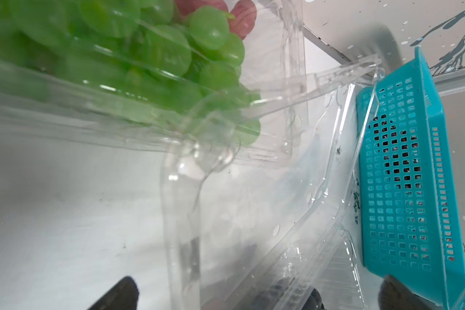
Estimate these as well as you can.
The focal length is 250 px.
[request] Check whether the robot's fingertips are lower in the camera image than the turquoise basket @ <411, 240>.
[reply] yes
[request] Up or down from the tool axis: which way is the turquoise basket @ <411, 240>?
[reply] down
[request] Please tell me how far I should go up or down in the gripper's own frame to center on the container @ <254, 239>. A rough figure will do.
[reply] 8 centimeters down
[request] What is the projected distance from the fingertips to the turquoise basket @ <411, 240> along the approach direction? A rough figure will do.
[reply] 18 centimeters
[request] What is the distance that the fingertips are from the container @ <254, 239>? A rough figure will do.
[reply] 12 centimeters
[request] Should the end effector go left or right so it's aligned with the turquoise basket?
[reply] right
